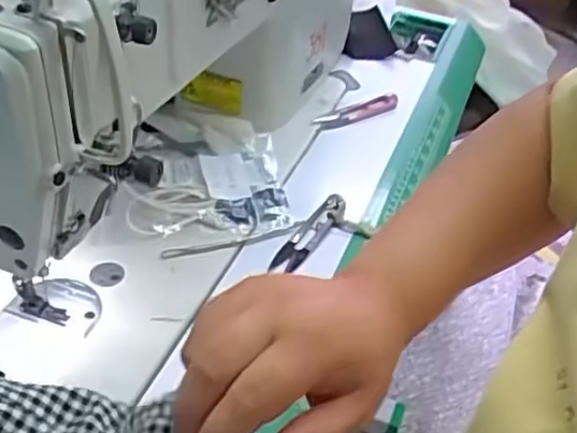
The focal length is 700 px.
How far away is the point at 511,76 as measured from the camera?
126.6cm

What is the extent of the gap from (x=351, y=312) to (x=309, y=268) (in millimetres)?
219

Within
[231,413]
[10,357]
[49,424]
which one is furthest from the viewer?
[10,357]

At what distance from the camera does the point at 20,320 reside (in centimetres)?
47.2

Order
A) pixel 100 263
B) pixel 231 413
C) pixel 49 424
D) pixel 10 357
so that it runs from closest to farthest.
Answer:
pixel 231 413 → pixel 49 424 → pixel 10 357 → pixel 100 263

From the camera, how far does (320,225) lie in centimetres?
57.0

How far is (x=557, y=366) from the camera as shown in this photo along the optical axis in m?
0.29

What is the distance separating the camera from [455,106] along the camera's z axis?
78.8cm

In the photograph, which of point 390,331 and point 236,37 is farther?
point 236,37

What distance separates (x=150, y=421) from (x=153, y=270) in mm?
218

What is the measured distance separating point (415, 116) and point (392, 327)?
1.378ft

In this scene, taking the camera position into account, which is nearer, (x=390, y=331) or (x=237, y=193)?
(x=390, y=331)

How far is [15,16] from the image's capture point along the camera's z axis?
1.086ft

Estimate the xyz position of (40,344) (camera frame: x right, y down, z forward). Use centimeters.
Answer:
(-16.3, 8.4, 46.3)

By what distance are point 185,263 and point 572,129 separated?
28.6 centimetres

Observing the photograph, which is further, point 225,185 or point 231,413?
point 225,185

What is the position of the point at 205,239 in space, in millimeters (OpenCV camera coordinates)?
(-64, 17, 545)

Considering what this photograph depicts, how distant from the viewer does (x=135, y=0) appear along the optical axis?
1.259ft

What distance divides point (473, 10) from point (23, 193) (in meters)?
1.00

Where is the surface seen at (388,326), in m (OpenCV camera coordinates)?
(0.049, 0.053, 0.343)

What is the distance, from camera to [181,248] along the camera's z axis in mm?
534

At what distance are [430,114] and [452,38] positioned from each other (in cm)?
20.0

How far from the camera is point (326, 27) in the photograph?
0.73 metres
